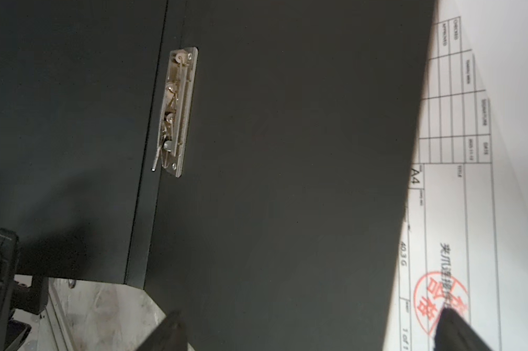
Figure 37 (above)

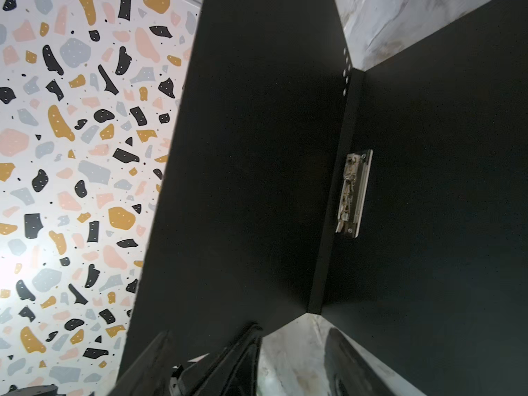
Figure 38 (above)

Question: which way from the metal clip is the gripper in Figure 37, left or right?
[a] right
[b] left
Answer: a

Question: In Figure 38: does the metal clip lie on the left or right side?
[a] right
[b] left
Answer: a

